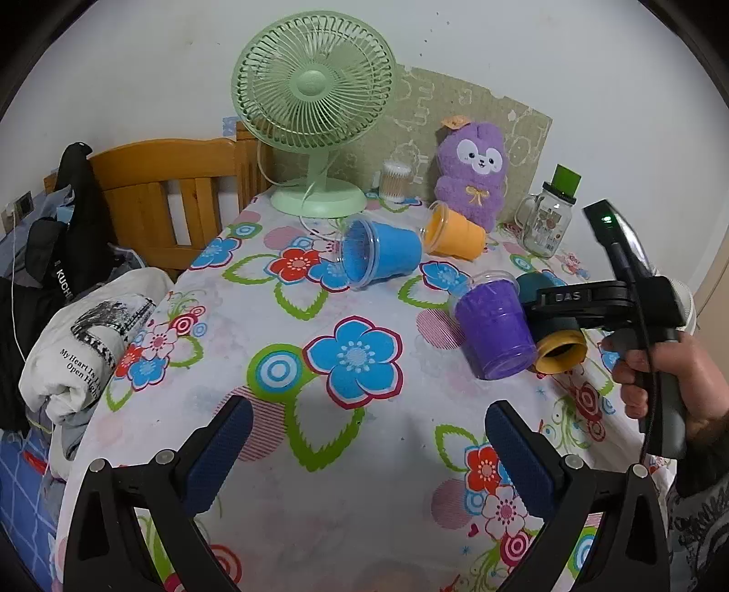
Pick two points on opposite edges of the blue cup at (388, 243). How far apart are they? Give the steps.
Physical span ≈ 9.5 cm
Endpoints: (340, 258), (418, 235)
Span in pixels = √((418 − 340)² + (258 − 235)²) = 81 px
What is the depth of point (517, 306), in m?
0.228
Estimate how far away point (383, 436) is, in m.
0.190
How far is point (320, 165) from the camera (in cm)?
41.9
